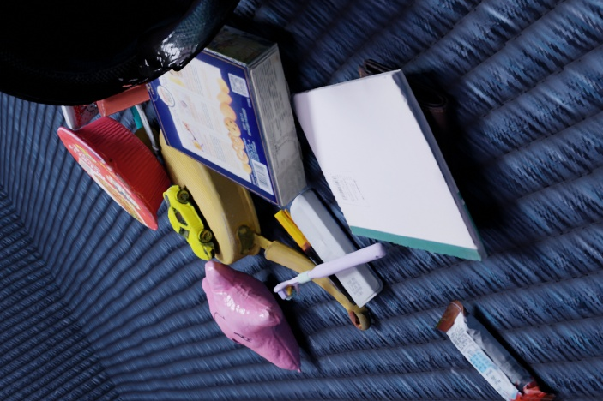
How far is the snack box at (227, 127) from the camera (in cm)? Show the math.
Edge pixels: (230, 27), (273, 203)
True span ≈ 18.3 cm
Span in pixels = √((273 − 230)² + (203 − 27)²) = 181 px
Focal length ≈ 790 px
Depth = focal length × true span / span in pixels = 790 × 18.3 / 181 = 79.9 cm
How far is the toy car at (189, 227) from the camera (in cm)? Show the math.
Edge pixels: (168, 188), (209, 260)
True span ≈ 10.3 cm
Span in pixels = √((209 − 168)² + (260 − 188)²) = 83 px
Depth = focal length × true span / span in pixels = 790 × 10.3 / 83 = 98.0 cm
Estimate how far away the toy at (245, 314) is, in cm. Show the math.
Edge pixels: (208, 261), (299, 369)
True span ≈ 18.3 cm
Span in pixels = √((299 − 208)² + (369 − 261)²) = 141 px
Depth = focal length × true span / span in pixels = 790 × 18.3 / 141 = 102.5 cm
